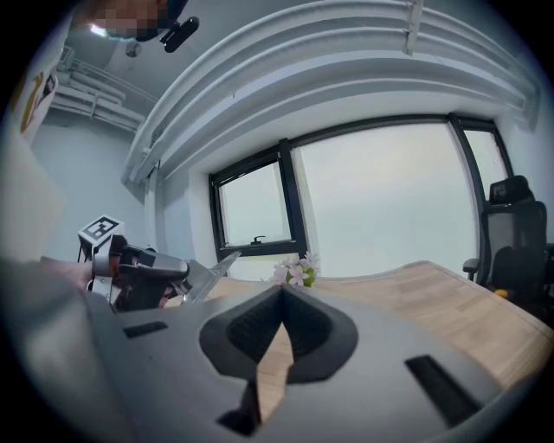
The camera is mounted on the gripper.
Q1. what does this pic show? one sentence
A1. A wide-angle gripper camera view of a room with a wooden table, flowers, large windows, overhead pipes and a black chair.

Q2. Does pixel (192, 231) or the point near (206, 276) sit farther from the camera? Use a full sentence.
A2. Between pixel (192, 231) and the point near (206, 276), the object deeper in the scene is pixel (192, 231).

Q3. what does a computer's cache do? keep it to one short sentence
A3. It keeps frequently used data in fast storage so it can be accessed more quickly.

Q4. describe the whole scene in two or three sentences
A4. A fisheye view looks over a grey gripper toward a light wood table, with pink and white flowers near the middle. Behind it are dark-framed windows with frosted-looking panes, and white pipes run along the wall and ceiling. A black chair stands on the right, and another gripper-like device with a black-and-white marker cube is on the left.

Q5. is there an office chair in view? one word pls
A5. Yes

